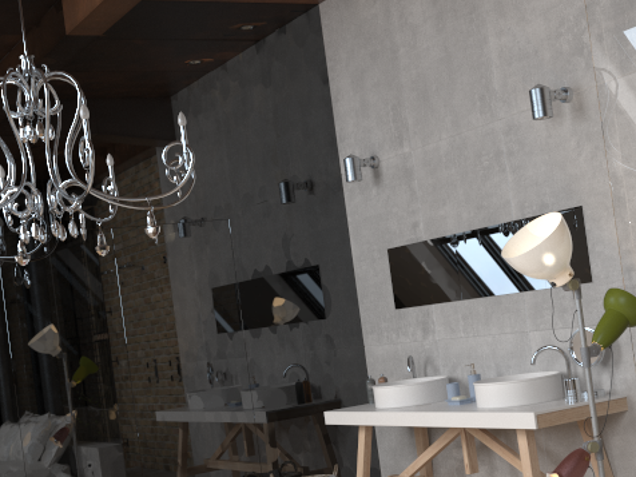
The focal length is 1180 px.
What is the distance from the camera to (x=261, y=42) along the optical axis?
761 cm

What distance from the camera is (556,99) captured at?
570 centimetres

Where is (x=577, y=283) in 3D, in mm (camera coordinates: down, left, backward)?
(166, -951, -4288)

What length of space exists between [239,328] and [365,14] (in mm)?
2078

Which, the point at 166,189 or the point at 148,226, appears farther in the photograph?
the point at 166,189

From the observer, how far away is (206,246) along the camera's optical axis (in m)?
7.26

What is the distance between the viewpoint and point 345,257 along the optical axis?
7.70 metres

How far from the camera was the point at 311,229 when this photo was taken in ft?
25.0

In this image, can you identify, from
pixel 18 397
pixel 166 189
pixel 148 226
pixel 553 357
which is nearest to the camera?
pixel 148 226

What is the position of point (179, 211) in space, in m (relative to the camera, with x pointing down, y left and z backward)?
(-0.16, 0.83, -7.20)

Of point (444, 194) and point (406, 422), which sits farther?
point (444, 194)

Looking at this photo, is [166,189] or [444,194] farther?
[166,189]

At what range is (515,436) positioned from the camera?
6.34 meters

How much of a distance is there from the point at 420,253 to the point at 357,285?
805 mm

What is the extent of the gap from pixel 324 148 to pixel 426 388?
75.8 inches

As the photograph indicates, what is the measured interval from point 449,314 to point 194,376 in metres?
1.58

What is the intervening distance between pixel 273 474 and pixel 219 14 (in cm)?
287

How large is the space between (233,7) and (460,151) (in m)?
1.90

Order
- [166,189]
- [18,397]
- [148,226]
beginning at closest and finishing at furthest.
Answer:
[148,226]
[18,397]
[166,189]

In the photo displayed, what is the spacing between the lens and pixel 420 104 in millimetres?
6896

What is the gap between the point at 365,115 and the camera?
744 cm

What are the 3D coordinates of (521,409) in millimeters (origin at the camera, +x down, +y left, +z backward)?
(802, -955, -5485)

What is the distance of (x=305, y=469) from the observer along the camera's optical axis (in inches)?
291
